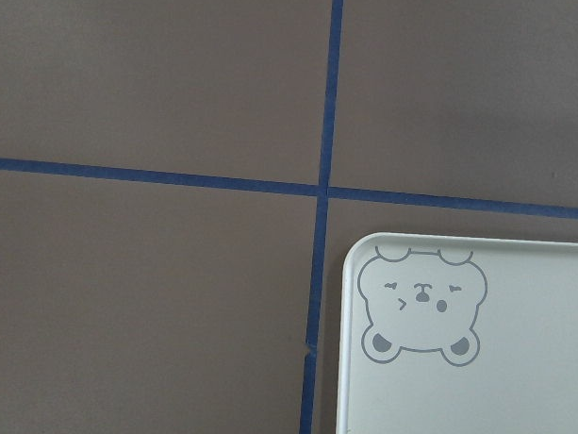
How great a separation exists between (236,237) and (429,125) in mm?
198

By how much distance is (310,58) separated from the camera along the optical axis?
39.1 centimetres

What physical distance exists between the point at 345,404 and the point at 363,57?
30.1 centimetres

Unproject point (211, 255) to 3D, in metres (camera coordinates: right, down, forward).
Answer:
(-0.066, 0.033, 0.375)

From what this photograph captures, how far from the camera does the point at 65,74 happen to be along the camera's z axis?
0.383m

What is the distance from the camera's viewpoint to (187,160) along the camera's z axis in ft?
1.249

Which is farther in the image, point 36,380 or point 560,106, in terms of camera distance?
point 560,106

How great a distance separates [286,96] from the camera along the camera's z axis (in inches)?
15.26

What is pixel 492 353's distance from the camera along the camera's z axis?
373mm

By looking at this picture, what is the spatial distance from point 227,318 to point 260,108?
0.183 metres

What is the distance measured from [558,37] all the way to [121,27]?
39.7 centimetres

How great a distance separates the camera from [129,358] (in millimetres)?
366

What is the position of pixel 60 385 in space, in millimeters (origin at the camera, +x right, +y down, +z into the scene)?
(-188, 139, 362)

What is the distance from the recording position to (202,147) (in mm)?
382

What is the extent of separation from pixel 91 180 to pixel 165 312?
0.423 feet

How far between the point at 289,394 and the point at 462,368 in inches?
5.87

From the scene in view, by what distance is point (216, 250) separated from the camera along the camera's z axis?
0.375 meters

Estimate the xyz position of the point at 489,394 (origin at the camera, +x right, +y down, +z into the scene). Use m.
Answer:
(0.171, 0.151, 0.370)

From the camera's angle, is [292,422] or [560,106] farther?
[560,106]

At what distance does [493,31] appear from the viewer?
1.308 ft

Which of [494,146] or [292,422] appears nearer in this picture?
[292,422]
